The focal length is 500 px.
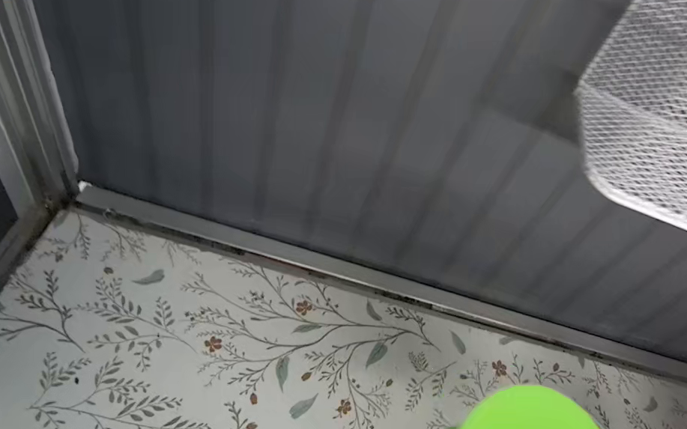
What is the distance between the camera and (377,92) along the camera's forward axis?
1.440 feet

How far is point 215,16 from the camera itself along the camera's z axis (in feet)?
1.404

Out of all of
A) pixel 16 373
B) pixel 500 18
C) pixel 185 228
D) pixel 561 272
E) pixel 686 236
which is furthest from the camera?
pixel 185 228

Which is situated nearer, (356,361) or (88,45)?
(88,45)

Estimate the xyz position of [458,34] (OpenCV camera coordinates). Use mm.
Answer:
(89, -129, 373)

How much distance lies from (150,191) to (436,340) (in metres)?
0.362

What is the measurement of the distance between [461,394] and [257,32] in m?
0.408

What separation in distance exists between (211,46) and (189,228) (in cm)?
23.7

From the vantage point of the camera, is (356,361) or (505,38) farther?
(356,361)

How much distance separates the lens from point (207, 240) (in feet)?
2.032

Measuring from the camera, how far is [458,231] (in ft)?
1.838

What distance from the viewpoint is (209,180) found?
1.956 ft

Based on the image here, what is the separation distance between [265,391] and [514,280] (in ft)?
0.995

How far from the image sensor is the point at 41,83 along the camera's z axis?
0.527 m

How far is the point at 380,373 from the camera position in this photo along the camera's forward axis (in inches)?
22.23

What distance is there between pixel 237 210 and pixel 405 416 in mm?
288

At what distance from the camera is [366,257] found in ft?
2.111

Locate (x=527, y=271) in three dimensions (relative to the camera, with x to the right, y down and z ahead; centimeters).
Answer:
(22.4, 6.6, 58.6)

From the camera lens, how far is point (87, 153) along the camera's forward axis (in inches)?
24.13

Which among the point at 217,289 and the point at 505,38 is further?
the point at 217,289

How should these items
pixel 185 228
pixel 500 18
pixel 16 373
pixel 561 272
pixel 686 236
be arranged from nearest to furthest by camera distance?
pixel 500 18
pixel 686 236
pixel 16 373
pixel 561 272
pixel 185 228

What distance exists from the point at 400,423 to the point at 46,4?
0.471 metres

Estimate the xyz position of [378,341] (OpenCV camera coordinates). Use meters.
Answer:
(0.045, 0.133, 0.583)
